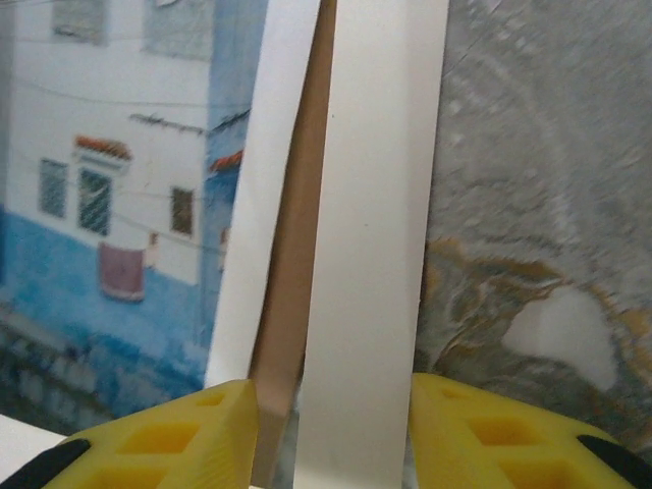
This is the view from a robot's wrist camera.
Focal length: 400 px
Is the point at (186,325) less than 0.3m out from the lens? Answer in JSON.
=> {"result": true}
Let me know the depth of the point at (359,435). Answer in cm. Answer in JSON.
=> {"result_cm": 10.0}
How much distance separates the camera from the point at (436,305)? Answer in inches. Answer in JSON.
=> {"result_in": 3.6}
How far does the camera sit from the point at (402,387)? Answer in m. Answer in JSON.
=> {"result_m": 0.096}
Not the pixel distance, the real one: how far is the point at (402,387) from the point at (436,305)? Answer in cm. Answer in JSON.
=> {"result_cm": 2.2}
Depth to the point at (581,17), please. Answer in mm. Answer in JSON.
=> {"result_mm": 77}
